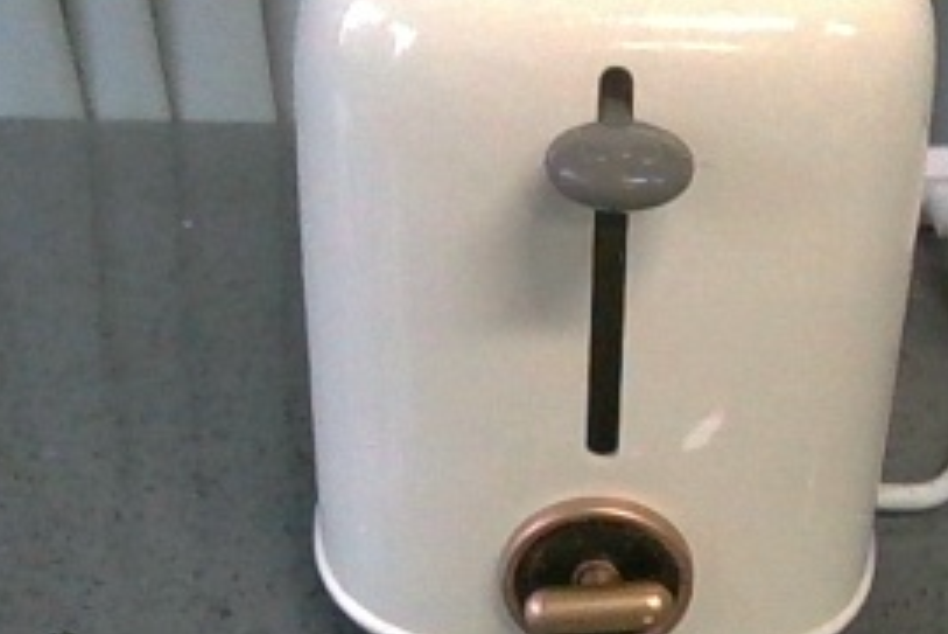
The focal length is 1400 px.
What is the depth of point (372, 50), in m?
0.250
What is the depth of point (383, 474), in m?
0.287
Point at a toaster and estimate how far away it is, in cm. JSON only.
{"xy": [610, 148], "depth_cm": 22.5}
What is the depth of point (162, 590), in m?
0.350
